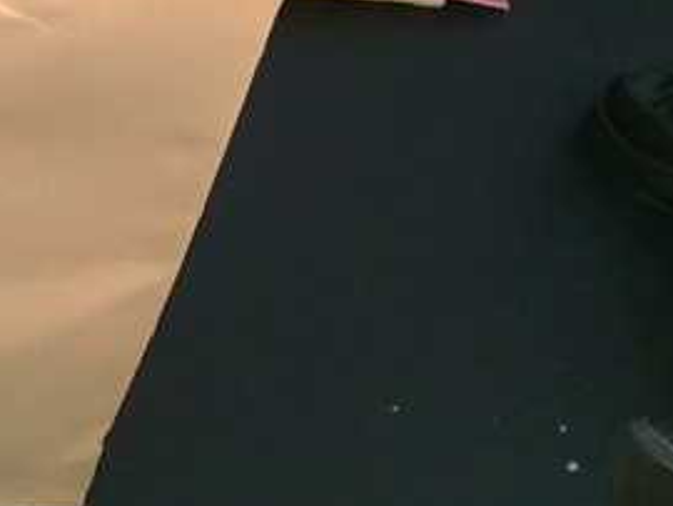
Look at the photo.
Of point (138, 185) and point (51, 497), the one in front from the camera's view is point (138, 185).
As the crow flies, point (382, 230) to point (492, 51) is 18.5cm.
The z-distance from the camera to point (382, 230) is 48.6cm.
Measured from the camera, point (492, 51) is 61.4cm away.
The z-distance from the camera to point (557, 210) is 54.4cm.
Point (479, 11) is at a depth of 63.7cm.
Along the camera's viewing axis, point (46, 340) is 23.5cm out.
